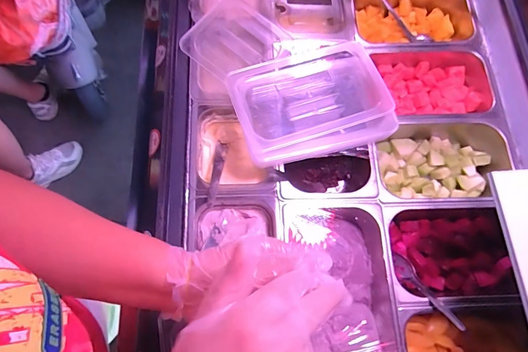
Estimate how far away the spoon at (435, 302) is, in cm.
56.1
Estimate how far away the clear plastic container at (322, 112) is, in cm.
62.6
